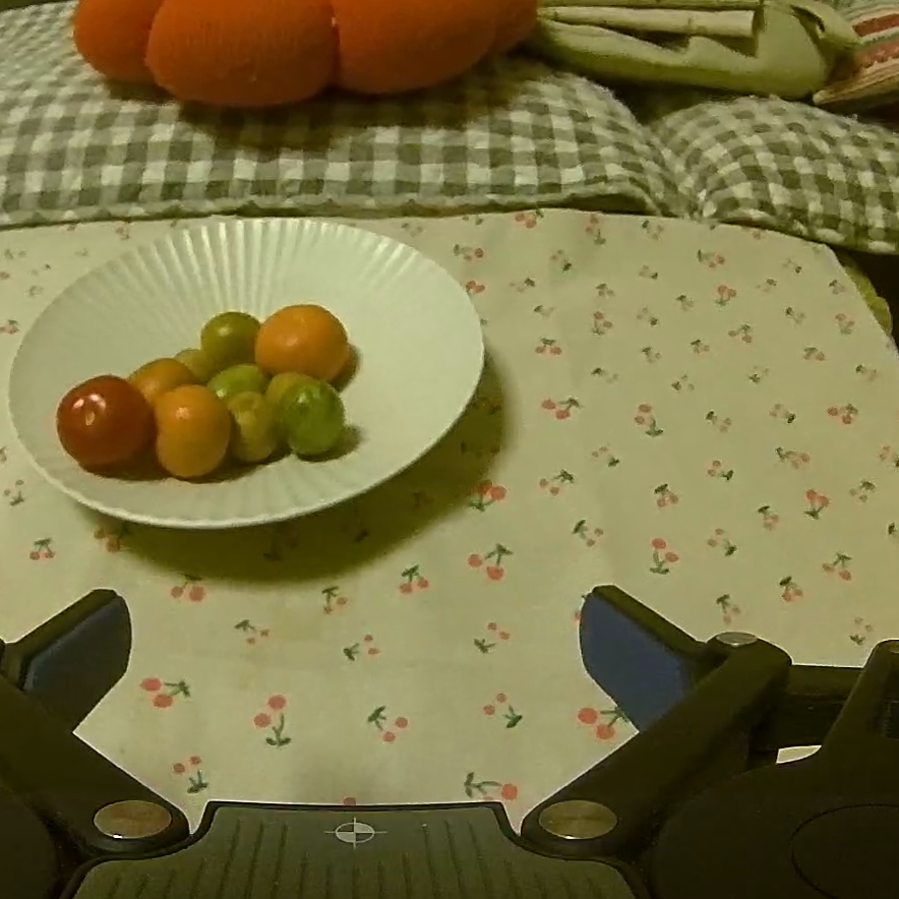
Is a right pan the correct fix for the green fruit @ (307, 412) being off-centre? no
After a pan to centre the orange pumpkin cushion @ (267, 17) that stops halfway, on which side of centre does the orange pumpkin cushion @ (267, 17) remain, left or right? left
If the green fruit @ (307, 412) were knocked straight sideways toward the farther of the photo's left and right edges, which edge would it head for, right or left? right
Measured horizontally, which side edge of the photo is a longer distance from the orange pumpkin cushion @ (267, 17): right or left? right
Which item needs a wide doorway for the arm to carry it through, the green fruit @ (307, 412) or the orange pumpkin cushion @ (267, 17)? the orange pumpkin cushion
